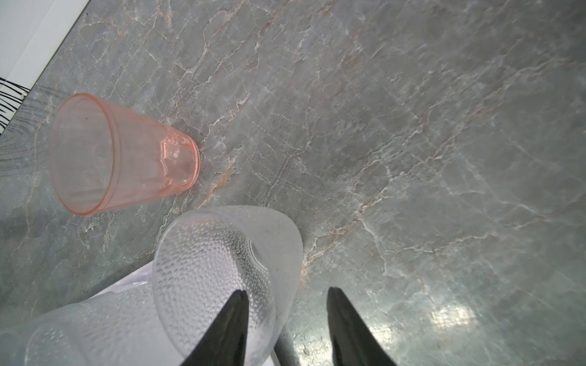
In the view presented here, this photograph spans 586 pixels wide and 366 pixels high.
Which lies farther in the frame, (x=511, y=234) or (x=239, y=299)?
(x=511, y=234)

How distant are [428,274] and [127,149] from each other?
0.670 feet

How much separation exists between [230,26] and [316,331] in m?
0.248

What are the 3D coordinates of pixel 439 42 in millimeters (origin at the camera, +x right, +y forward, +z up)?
(96, 128, 81)

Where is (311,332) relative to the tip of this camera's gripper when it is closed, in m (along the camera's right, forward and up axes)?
(0.019, 0.066, -0.060)

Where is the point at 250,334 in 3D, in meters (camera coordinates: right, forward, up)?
(-0.018, 0.100, -0.069)

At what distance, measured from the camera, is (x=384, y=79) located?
0.139 metres

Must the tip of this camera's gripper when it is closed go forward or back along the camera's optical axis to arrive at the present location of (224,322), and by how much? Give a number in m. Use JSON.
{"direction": "back", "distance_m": 0.023}

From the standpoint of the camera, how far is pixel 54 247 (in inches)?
11.45

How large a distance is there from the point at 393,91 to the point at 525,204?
0.315 ft

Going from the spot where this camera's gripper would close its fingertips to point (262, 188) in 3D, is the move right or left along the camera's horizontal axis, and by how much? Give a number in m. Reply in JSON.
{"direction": "left", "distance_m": 0.021}

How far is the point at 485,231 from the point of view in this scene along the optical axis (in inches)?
4.81

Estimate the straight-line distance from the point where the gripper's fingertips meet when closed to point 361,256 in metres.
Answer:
0.074

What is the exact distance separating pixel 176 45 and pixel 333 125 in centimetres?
17.7

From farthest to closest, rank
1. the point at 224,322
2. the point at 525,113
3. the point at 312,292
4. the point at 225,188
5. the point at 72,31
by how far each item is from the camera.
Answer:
the point at 72,31
the point at 225,188
the point at 312,292
the point at 525,113
the point at 224,322

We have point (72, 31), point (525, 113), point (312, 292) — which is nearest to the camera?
point (525, 113)

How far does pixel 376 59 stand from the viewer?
0.462 feet

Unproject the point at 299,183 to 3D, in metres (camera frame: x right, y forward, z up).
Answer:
(0.010, 0.162, -0.001)

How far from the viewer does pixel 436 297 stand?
13.1 centimetres

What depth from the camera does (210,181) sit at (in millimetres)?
193

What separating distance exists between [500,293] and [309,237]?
0.385 ft

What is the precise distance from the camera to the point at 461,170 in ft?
0.412

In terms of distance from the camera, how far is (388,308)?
0.142 meters

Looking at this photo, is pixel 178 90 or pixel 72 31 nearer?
pixel 178 90

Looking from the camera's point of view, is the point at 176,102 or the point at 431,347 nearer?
the point at 431,347

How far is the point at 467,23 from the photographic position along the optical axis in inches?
4.84

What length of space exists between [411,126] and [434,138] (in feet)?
0.049
